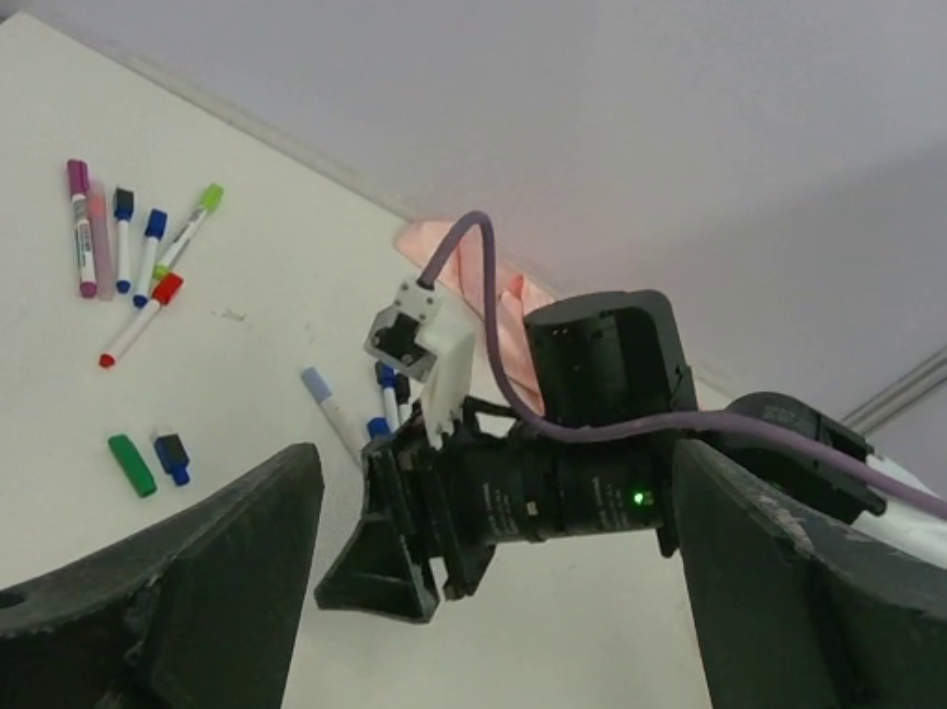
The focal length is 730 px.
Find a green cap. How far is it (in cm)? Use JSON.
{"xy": [130, 464], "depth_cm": 43.7}
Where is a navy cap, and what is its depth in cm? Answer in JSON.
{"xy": [173, 457], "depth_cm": 45.6}
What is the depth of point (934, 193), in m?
0.850
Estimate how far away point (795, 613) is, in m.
0.087
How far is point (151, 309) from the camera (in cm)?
52.4
